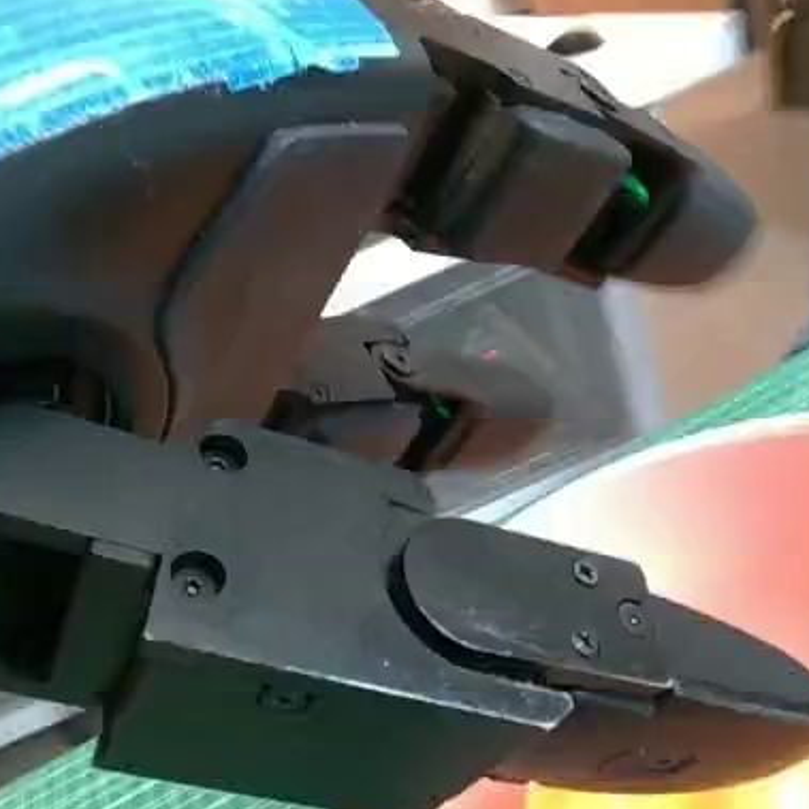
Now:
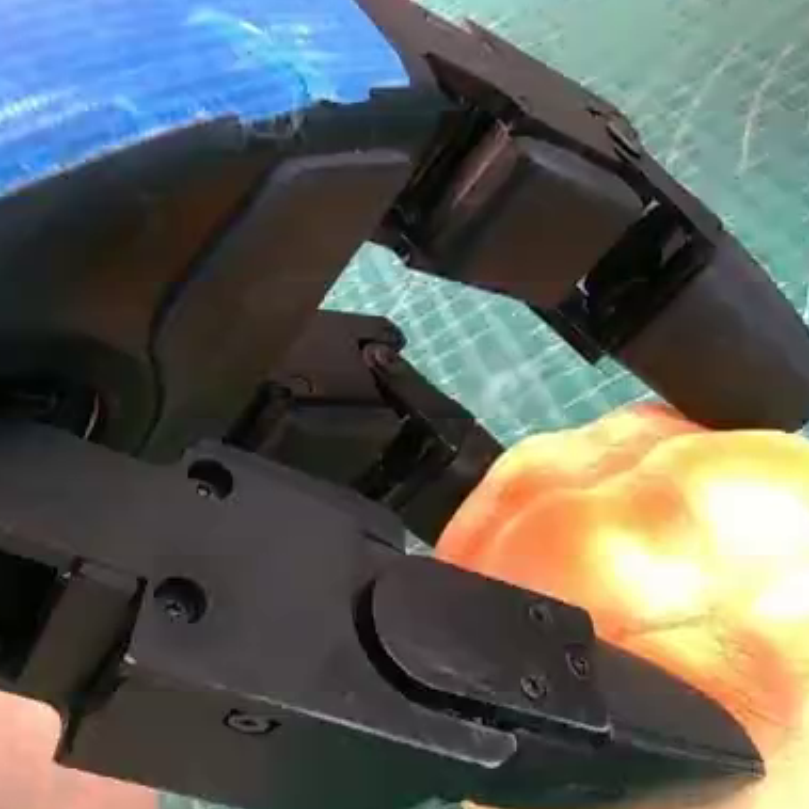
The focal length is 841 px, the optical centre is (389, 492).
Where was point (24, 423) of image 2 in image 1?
on the gripper
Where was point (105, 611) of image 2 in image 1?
on the gripper
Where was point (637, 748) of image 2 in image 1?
on the gripper
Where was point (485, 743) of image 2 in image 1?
on the gripper
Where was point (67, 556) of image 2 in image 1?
on the gripper
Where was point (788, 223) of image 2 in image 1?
out of view
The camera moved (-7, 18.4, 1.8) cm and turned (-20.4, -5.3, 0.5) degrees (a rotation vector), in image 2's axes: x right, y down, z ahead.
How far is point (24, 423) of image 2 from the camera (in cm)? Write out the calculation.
In image 1: it moves with the camera, so can't triangulate
Estimated depth ≈ 6.5 cm
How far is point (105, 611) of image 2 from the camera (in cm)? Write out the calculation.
In image 1: it moves with the camera, so can't triangulate
Estimated depth ≈ 6.4 cm
